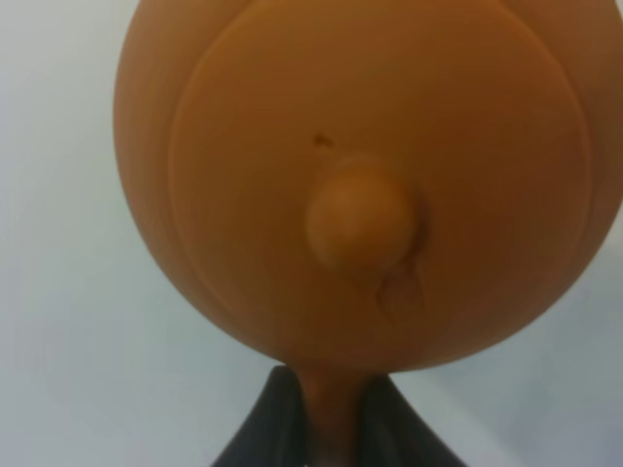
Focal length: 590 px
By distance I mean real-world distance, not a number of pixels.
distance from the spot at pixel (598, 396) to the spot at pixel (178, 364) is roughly 6 in
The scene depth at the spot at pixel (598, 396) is 8 in.
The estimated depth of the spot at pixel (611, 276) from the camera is 8 in.
